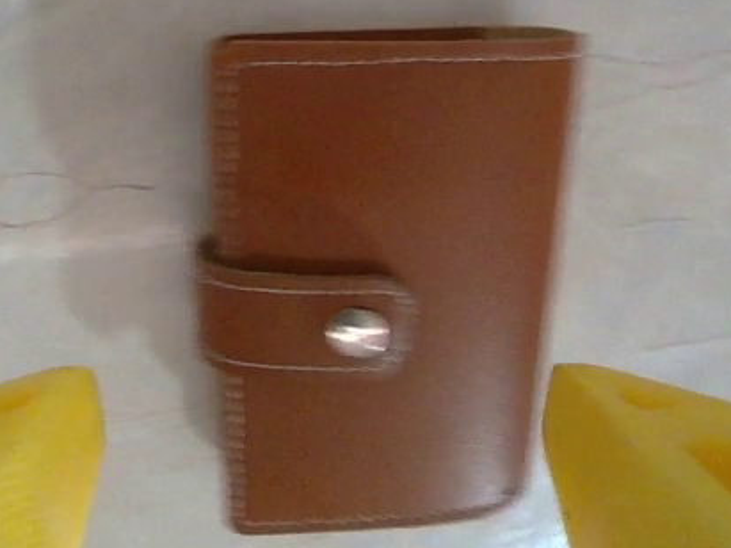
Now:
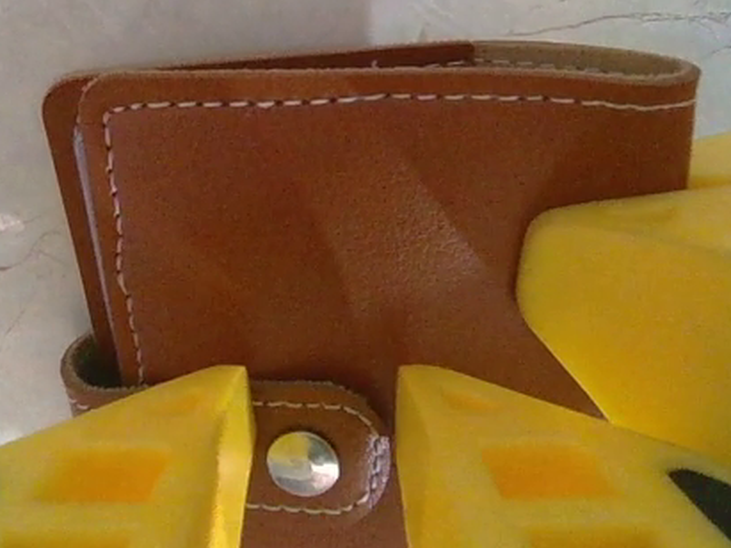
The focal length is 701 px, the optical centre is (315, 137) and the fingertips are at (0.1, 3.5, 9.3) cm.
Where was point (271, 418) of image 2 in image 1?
[329, 302]
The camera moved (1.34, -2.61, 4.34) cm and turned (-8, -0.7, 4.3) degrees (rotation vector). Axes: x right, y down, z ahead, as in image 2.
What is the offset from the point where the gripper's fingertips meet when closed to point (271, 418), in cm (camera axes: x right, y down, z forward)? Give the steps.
Same point in image 1: (329, 302)
Lens distortion: small
With the camera's turn undone = (329, 302) rotated by (8, 0.7, -4.3) degrees = (346, 200)
Parallax in y = 200 - 418 = -218 px
Pixels from centre = 200 - 137 = 63 px
Depth = (focal length * move down - pixels from centre * move ahead) / parallax = (701 * (-2.61) - 63 * 4.34) / (-218) = (-1829.61 - 273.42) / (-218) = -2103.03 / (-218) = 9.6 cm
Right of the camera = (x - centre x) * depth / focal length = (271 - 315) * 9.6 / 701 = -0.6 cm
Down from the camera = (y - centre y) * depth / focal length = (418 - 137) * 9.6 / 701 = 3.8 cm
Offset = (right, down, depth) - fingertips = (-0.6, 3.8, 9.6) - (0.1, 3.5, 9.3) = (-0.7, 0.3, 0.3) cm
If I closed now, would that point be between the fingertips? yes
